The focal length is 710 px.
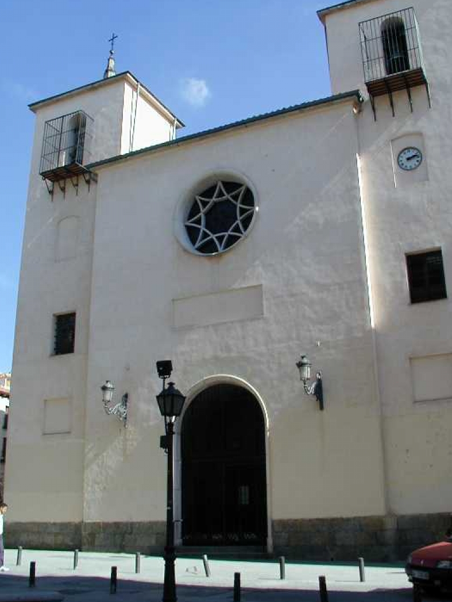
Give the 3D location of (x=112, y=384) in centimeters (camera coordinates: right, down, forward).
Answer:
(-332, 244, 2069)

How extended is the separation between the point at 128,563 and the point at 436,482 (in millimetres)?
7445

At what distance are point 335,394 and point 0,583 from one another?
354 inches

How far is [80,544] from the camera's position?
66.3 feet

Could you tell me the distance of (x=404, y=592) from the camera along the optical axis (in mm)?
11509

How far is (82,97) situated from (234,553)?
17.0 metres

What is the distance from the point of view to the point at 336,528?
1706 cm

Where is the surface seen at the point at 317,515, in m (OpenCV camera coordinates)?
(2.23, 5.20, 17.37)

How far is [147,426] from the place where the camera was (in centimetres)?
2000

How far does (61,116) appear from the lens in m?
26.1

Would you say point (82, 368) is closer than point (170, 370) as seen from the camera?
No

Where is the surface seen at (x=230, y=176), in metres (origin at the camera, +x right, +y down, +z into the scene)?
(0.14, -3.77, 21.36)

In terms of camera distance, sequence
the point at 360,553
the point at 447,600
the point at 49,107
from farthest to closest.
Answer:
the point at 49,107 → the point at 360,553 → the point at 447,600

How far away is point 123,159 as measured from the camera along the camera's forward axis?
2305 cm

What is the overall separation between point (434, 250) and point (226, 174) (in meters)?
6.72

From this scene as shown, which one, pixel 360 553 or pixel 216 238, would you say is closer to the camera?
pixel 360 553

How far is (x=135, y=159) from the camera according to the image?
904 inches

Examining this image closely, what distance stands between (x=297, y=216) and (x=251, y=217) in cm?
160

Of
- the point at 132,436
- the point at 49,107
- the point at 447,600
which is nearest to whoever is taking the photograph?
the point at 447,600

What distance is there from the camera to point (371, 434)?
680 inches

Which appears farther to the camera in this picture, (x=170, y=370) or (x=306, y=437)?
(x=306, y=437)

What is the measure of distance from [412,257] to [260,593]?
33.1ft

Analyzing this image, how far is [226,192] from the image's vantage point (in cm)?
2162
